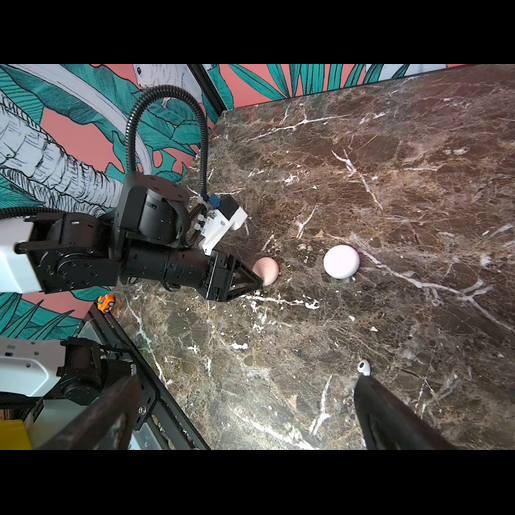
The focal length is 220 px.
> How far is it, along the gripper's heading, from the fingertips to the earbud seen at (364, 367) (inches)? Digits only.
4.7
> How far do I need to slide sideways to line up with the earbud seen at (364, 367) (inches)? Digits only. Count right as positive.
5.8
